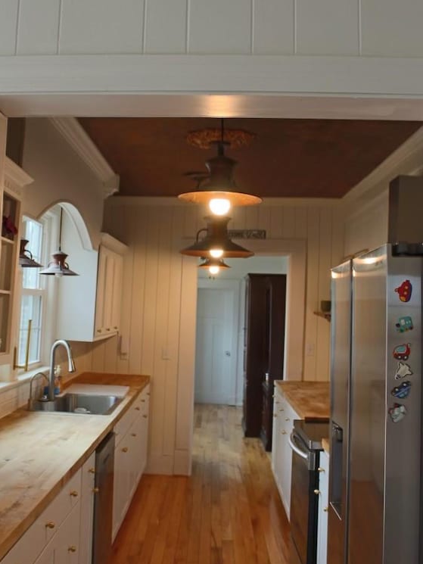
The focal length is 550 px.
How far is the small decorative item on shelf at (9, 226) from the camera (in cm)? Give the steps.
Edge pixels: (10, 217), (9, 239)
Physical size ≈ 9.9 cm
Size in pixels = √((10 - 9)² + (239 - 217)²) = 22 px
Depth = focal length × physical size / size in pixels = 550 × 9.9 / 22 = 247.5 cm
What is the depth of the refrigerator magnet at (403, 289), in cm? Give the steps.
Edge pixels: (405, 279), (405, 303)
Physical size ≈ 7.6 cm
Size in pixels = 303 - 279 = 24 px
Depth = focal length × physical size / size in pixels = 550 × 7.6 / 24 = 174.2 cm
